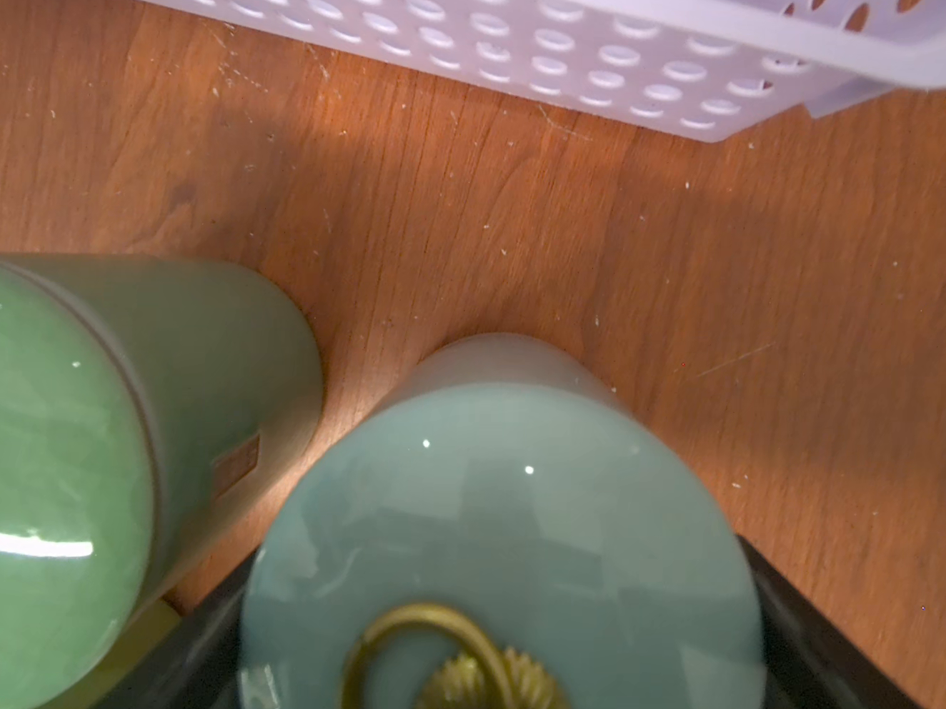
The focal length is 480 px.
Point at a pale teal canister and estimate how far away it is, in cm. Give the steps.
Location: (499, 514)
Edge pixels: (269, 532), (732, 532)
Apparent span = 732 - 269 = 463 px
Real span ~ 6.7 cm
Distance = focal length * real span / apparent span = 480 * 6.7 / 463 = 6.9 cm
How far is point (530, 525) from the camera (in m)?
0.07
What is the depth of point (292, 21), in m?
0.14
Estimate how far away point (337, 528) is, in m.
0.07
